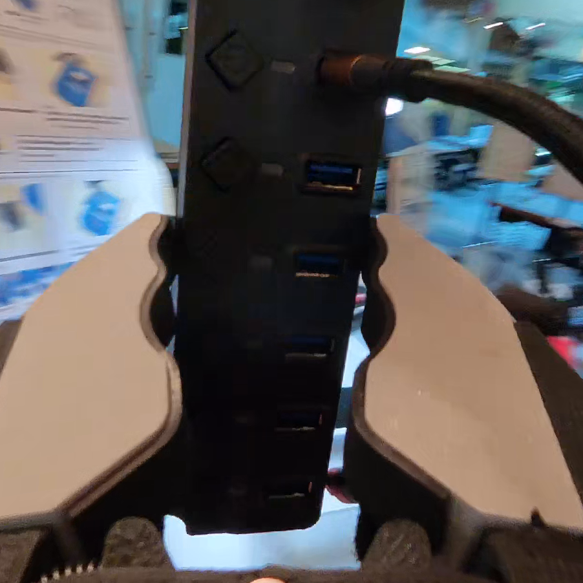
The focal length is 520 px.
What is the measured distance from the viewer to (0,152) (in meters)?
0.513

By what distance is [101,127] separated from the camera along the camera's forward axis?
2.024 feet

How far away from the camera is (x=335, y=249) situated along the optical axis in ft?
0.419

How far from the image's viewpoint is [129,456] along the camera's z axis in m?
0.069

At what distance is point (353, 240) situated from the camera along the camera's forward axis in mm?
128

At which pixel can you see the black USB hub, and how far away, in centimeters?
[294,119], 11.4 centimeters

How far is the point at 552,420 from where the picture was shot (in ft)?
0.254

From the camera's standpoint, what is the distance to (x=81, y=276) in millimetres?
101

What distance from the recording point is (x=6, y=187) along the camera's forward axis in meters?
0.519

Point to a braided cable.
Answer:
(543, 133)
